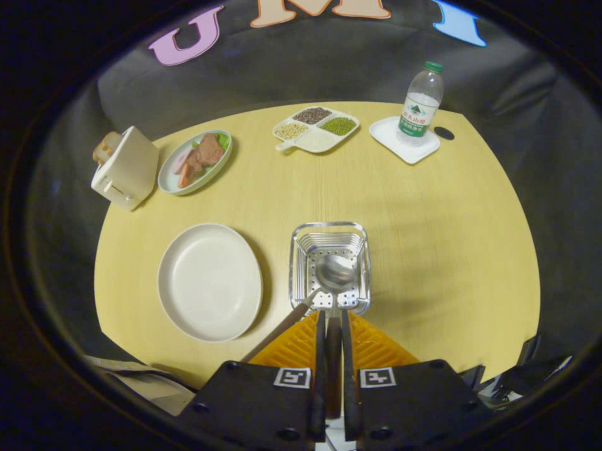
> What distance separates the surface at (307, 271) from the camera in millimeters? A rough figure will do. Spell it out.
two hundred fifty-one millimetres
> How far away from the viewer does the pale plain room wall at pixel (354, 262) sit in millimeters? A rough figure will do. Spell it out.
pale plain room wall not found
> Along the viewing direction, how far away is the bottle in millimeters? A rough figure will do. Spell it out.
two hundred forty-six millimetres
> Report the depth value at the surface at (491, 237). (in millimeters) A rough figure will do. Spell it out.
two hundred forty-nine millimetres
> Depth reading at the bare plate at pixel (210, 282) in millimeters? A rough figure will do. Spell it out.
three hundred three millimetres
